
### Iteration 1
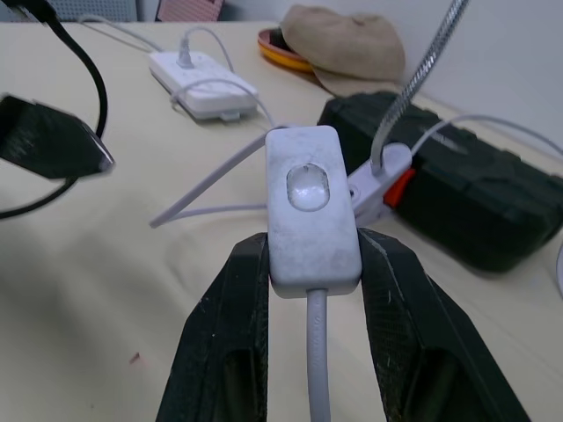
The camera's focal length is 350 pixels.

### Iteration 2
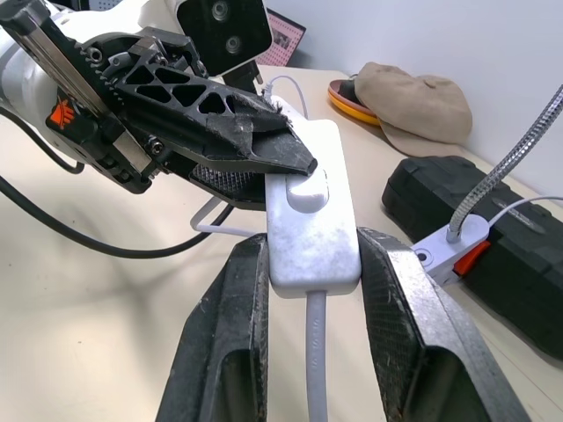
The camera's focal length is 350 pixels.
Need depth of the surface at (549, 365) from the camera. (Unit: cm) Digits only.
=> 28.9
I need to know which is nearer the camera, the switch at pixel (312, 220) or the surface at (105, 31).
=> switch at pixel (312, 220)
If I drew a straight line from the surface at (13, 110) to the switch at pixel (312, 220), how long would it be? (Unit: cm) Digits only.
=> 15.8
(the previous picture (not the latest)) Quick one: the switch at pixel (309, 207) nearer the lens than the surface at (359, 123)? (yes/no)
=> yes
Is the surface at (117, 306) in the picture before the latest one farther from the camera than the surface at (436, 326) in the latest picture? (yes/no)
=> yes
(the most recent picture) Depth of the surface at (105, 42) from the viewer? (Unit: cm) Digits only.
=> 12.8
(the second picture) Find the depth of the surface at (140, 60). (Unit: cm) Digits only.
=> 12.2
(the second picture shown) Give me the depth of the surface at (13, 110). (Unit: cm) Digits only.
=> 16.3
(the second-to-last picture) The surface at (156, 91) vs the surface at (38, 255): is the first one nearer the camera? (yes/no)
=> no
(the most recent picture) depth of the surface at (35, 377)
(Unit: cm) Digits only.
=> 18.7
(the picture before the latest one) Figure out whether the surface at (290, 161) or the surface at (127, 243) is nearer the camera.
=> surface at (290, 161)
